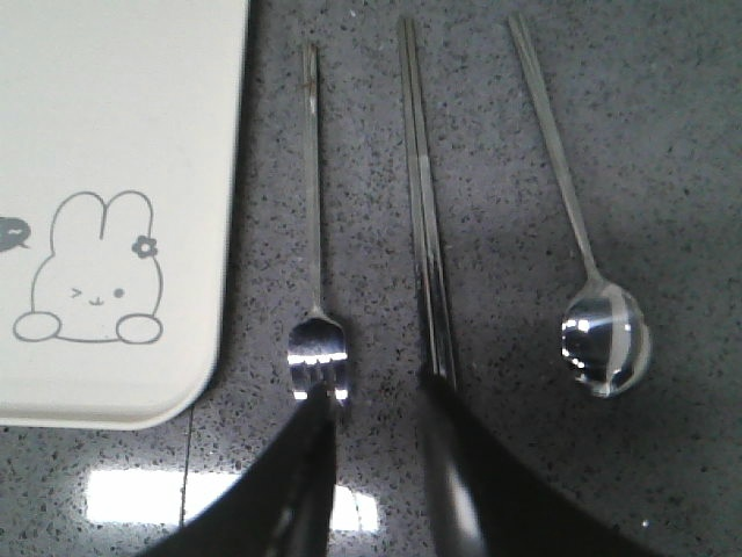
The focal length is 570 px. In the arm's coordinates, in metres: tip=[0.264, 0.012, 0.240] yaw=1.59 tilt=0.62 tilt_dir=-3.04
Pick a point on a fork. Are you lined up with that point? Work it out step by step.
Fork: pixel (314, 279)
Spot straight below the gripper: (398, 418)
Error right in the picture ≈ -0.036 m
Error up in the picture ≈ 0.061 m
Picture right, in the arm's axes = (cos(yaw), sin(yaw)) = (cos(1.59), sin(1.59)) = (-0.019, 1.000)
Picture up, in the arm's axes = (-sin(yaw), cos(yaw)) = (-1.000, -0.019)
Move = error right × picture right + error up × picture up = -0.036 × (-0.019, 1.000) + 0.061 × (-1.000, -0.019) = (-0.060, -0.037) m
Goal = tip + move = (0.264, 0.012) + (-0.060, -0.037) = (0.204, -0.025) m
Distance to move = √((-0.060)² + (-0.037)²) = 0.070 m
Lined up (within 0.02 m)? 0.070 ≥ 0.02, so no
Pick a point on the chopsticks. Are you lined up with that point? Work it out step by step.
Chopsticks: pixel (424, 232)
Spot straight below the gripper: (398, 418)
Error right in the picture ≈ 0.015 m
Error up in the picture ≈ 0.080 m
Picture right, in the arm's axes = (cos(yaw), sin(yaw)) = (cos(1.59), sin(1.59)) = (-0.019, 1.000)
Picture up, in the arm's axes = (-sin(yaw), cos(yaw)) = (-1.000, -0.019)
Move = error right × picture right + error up × picture up = 0.015 × (-0.019, 1.000) + 0.080 × (-1.000, -0.019) = (-0.080, 0.013) m
Goal = tip + move = (0.264, 0.012) + (-0.080, 0.013) = (0.184, 0.025) m
Distance to move = √((-0.080)² + 0.013²) = 0.081 m
Lined up (within 0.02 m)? 0.081 ≥ 0.02, so no
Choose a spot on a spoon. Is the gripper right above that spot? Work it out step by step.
Spoon: pixel (604, 331)
Spot straight below the gripper: (398, 418)
Error right in the picture ≈ 0.087 m
Error up in the picture ≈ 0.034 m
Picture right, in the arm's axes = (cos(yaw), sin(yaw)) = (cos(1.59), sin(1.59)) = (-0.019, 1.000)
Picture up, in the arm's axes = (-sin(yaw), cos(yaw)) = (-1.000, -0.019)
Move = error right × picture right + error up × picture up = 0.087 × (-0.019, 1.000) + 0.034 × (-1.000, -0.019) = (-0.036, 0.086) m
Goal = tip + move = (0.264, 0.012) + (-0.036, 0.086) = (0.228, 0.098) m
Distance to move = √((-0.036)² + 0.086²) = 0.093 m
Lined up (within 0.02 m)? 0.093 ≥ 0.02, so no
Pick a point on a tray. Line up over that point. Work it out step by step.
Tray: pixel (115, 173)
Spot straight below the gripper: (398, 418)
Error right in the picture ≈ -0.131 m
Error up in the picture ≈ 0.115 m
Picture right, in the arm's axes = (cos(yaw), sin(yaw)) = (cos(1.59), sin(1.59)) = (-0.019, 1.000)
Picture up, in the arm's axes = (-sin(yaw), cos(yaw)) = (-1.000, -0.019)
Move = error right × picture right + error up × picture up = -0.131 × (-0.019, 1.000) + 0.115 × (-1.000, -0.019) = (-0.113, -0.133) m
Goal = tip + move = (0.264, 0.012) + (-0.113, -0.133) = (0.151, -0.121) m
Distance to move = √((-0.113)² + (-0.133)²) = 0.175 m
Lined up before moving (within 0.02 m)? 0.175 ≥ 0.02, so no
